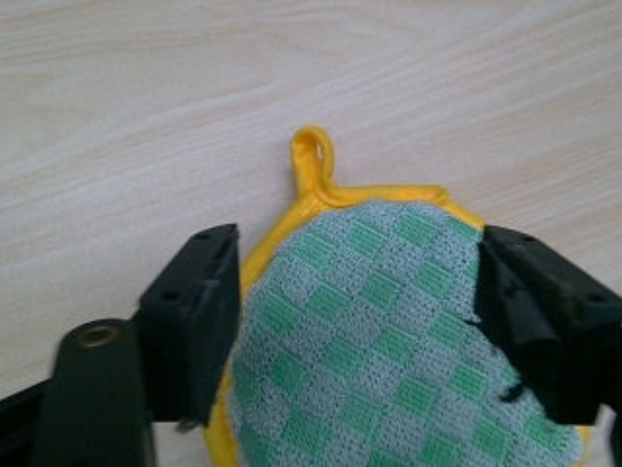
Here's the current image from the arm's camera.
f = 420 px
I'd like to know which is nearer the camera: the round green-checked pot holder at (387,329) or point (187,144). the round green-checked pot holder at (387,329)
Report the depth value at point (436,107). About 179 mm.
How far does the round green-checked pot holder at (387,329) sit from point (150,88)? That's roughly 133 mm.
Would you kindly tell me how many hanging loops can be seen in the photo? There is one hanging loop.
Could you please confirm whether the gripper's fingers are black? Yes, they are black.
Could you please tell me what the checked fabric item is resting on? A light wood-grain surface
